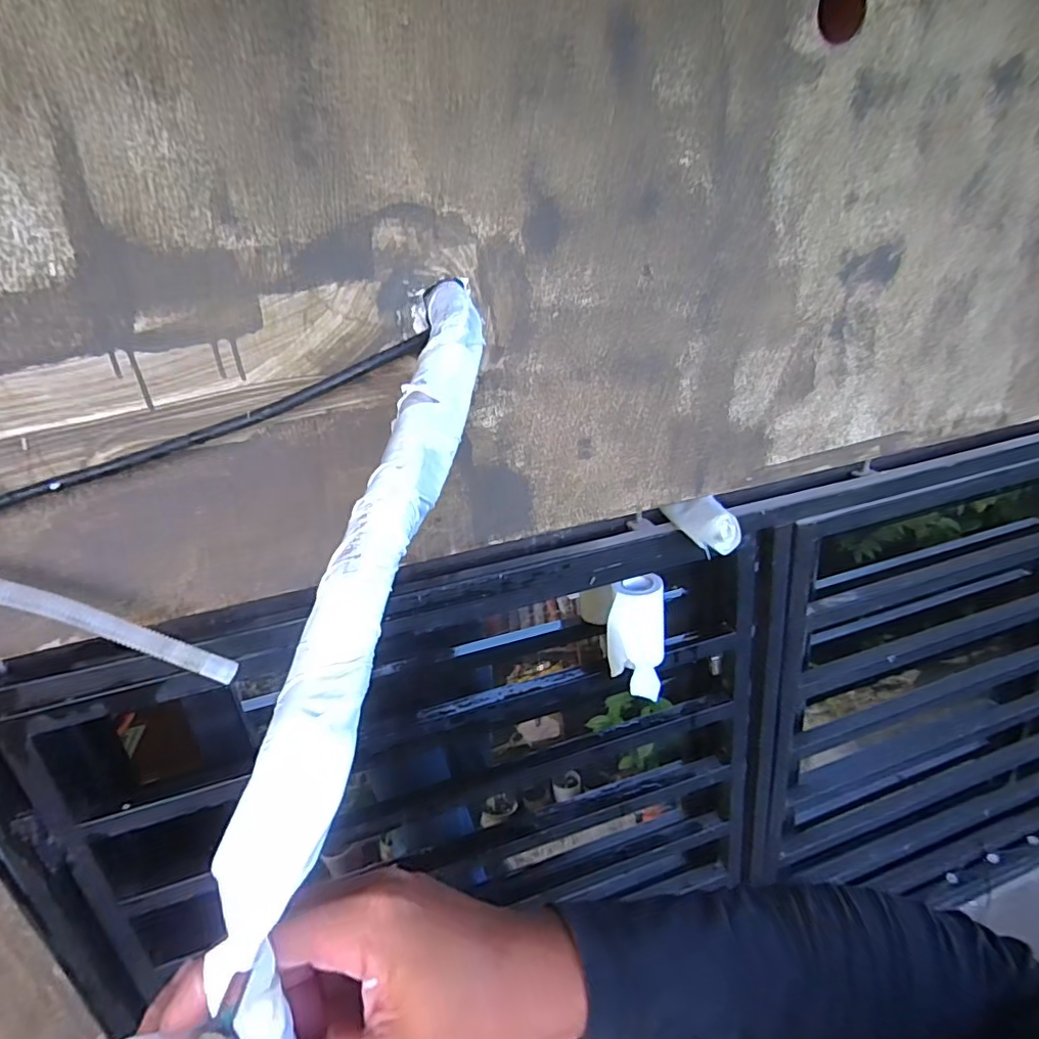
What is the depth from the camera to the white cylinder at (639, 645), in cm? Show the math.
Edges: (635, 576), (635, 696)
Real span parallel to the image plane ≈ 13.6 cm
Span in pixels = 696 − 576 = 120 px
Focal length ≈ 570 px
Distance = focal length × real span / span in pixels = 570 × 13.6 / 120 = 64.6 cm
